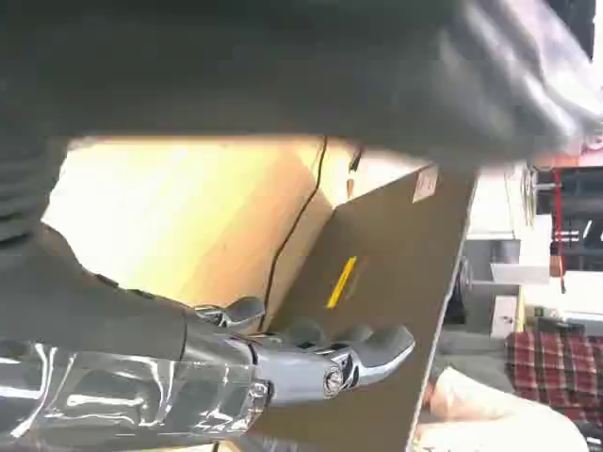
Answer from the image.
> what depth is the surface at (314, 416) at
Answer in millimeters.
328 mm.
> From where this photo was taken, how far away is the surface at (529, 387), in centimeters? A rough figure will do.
I'd say 196 cm.
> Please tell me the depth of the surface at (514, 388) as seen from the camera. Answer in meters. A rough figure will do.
2.00 m.
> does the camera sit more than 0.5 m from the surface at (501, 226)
Yes
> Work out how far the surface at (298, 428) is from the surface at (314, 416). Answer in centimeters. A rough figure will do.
Straight line: 2 cm.
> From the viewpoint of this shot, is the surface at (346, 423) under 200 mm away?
No
